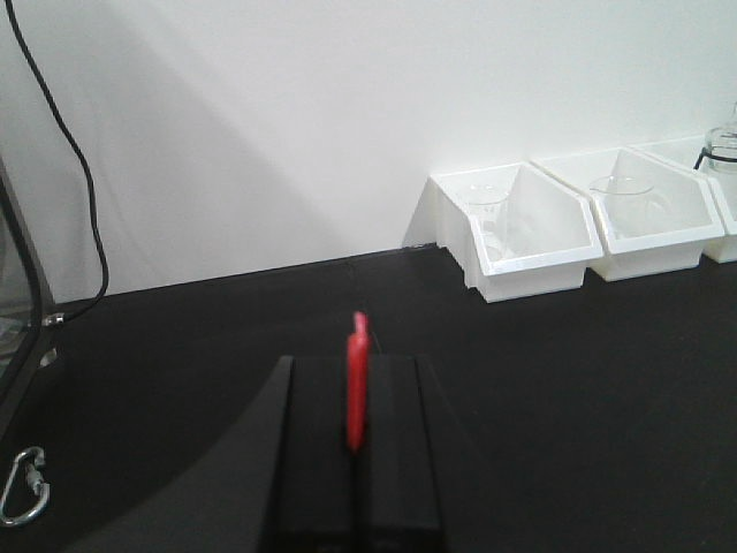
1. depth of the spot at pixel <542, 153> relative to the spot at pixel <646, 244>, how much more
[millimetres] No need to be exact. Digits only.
179
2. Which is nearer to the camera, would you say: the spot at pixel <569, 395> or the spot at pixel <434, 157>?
spot at pixel <569, 395>
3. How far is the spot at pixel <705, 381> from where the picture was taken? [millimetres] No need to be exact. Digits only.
558
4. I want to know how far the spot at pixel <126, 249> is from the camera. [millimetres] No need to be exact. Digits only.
840
